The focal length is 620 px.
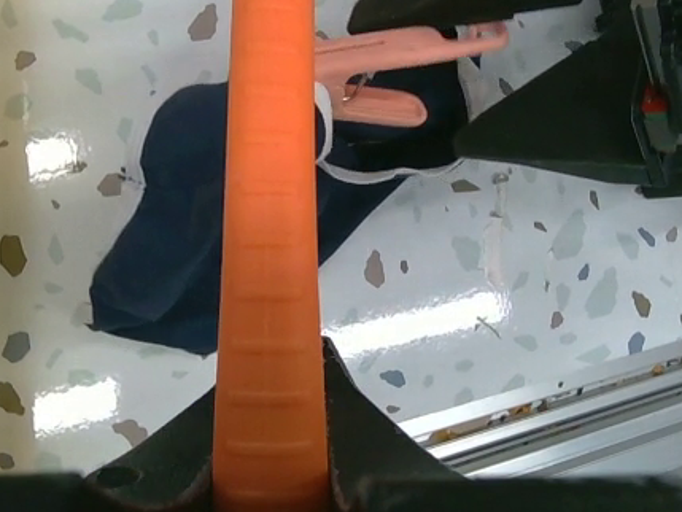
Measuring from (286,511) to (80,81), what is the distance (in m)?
0.294

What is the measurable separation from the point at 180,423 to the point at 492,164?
1.025 feet

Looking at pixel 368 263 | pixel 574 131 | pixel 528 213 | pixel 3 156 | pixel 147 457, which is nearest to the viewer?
pixel 147 457

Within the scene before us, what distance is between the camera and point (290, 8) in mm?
78

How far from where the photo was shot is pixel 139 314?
0.295m

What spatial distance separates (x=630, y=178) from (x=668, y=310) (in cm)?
20.1

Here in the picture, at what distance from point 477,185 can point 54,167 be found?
23.4cm

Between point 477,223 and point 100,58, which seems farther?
point 477,223

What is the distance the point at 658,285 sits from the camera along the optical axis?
407mm

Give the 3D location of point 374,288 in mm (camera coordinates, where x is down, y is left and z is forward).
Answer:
(18, -19, 354)

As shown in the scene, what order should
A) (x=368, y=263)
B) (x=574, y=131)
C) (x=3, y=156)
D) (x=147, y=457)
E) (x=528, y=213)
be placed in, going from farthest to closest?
(x=528, y=213)
(x=368, y=263)
(x=3, y=156)
(x=574, y=131)
(x=147, y=457)

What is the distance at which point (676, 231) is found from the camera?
1.344ft

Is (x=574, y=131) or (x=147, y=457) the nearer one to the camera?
(x=147, y=457)

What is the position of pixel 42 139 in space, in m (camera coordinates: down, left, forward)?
(-0.059, 0.150, 0.304)

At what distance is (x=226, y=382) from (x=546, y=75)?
0.238 m

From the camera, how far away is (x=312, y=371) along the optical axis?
0.073 m

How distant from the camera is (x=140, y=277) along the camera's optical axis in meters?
0.288

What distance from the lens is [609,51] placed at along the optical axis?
0.254 m

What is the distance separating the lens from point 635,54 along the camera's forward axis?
24.8 cm

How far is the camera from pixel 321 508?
70 millimetres

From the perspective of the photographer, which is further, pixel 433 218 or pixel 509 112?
pixel 433 218

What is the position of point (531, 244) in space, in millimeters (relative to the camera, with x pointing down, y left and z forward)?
(-8, -116, 381)

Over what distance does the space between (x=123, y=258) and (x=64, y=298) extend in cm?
4.4
